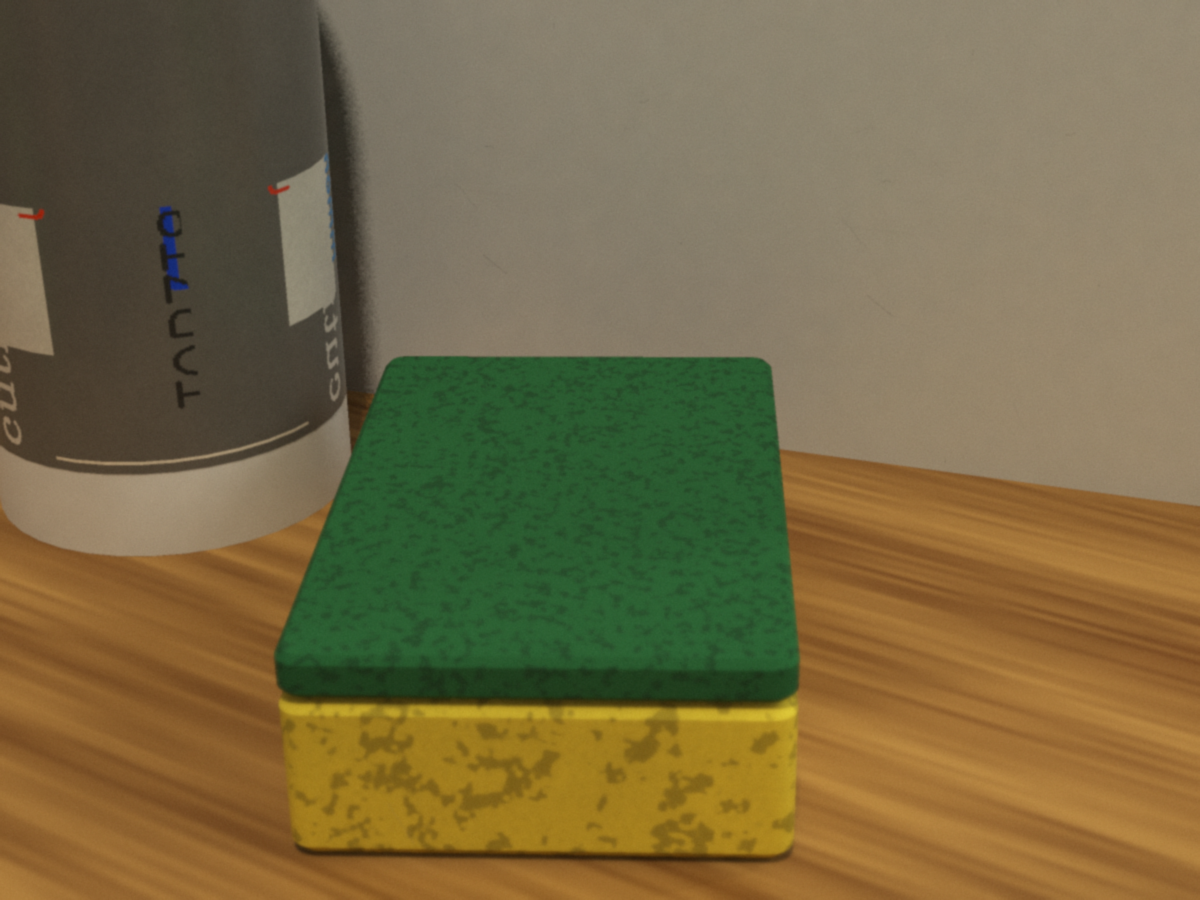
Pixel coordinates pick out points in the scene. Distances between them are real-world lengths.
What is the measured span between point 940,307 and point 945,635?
0.219 feet

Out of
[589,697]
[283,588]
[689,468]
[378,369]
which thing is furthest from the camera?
[378,369]

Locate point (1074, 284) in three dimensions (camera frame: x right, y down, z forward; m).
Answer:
(0.079, -0.028, 0.317)

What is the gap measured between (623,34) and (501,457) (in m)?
0.09

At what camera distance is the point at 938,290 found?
0.33m

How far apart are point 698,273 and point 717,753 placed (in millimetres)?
131

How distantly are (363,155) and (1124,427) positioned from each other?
0.481 ft

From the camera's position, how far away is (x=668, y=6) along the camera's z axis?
1.058 feet

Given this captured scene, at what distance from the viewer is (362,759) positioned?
0.23 meters

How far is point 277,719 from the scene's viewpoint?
0.881ft

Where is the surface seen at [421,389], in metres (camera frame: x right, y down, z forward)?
(-0.028, -0.010, 0.301)

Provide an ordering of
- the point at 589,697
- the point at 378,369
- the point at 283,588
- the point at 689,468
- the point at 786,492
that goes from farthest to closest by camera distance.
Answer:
the point at 378,369
the point at 786,492
the point at 283,588
the point at 689,468
the point at 589,697

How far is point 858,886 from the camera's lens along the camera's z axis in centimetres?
23.2

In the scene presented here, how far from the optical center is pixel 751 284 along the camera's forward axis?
33.8 cm

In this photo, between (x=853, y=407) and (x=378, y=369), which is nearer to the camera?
(x=853, y=407)

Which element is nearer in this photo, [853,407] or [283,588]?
[283,588]

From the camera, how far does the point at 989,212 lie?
0.32 m

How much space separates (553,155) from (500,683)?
0.461ft

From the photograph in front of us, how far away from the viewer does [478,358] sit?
0.31m

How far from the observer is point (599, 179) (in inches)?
13.38

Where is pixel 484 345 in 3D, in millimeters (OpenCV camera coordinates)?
(-22, -20, 362)

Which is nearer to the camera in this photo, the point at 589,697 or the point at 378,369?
the point at 589,697

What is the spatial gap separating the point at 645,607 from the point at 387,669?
0.03 m
